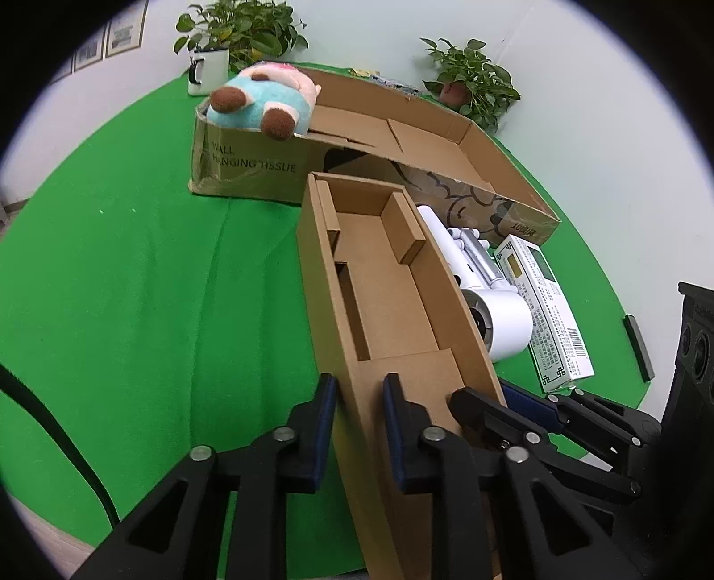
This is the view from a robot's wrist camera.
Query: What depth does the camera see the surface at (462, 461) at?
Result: It's about 63 millimeters away.
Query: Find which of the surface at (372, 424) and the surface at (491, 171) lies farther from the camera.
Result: the surface at (491, 171)
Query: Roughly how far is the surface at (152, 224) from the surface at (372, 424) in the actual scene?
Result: That's roughly 218 millimeters.
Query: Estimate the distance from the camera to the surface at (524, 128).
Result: That's 701 millimeters.
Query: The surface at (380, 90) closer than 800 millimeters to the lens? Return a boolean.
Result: true
